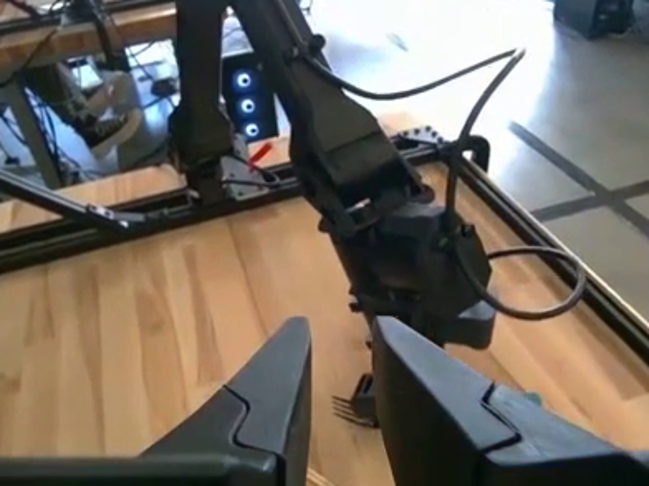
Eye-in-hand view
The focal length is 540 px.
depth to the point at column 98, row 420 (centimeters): 53
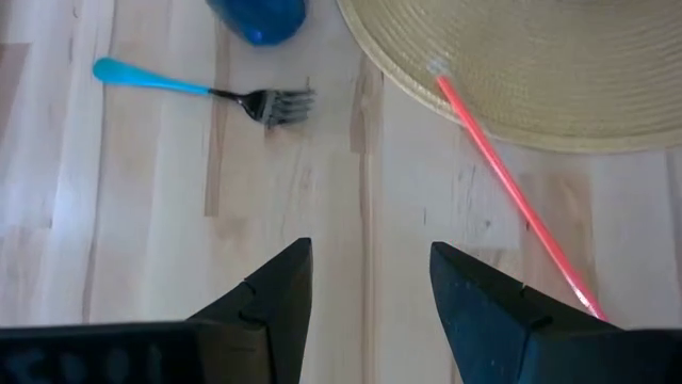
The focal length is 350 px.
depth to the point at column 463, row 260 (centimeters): 9
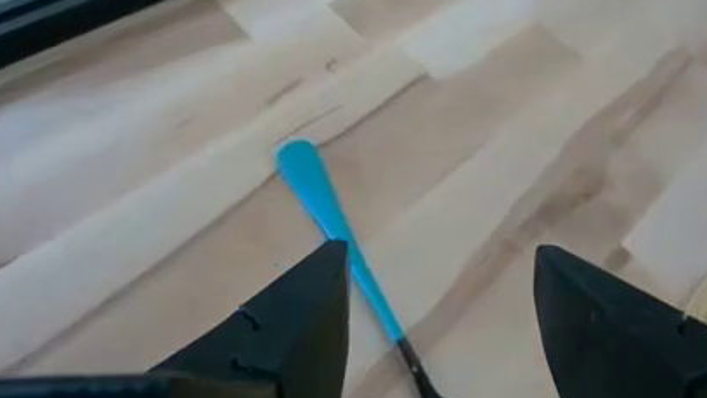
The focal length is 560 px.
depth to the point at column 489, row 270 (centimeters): 27
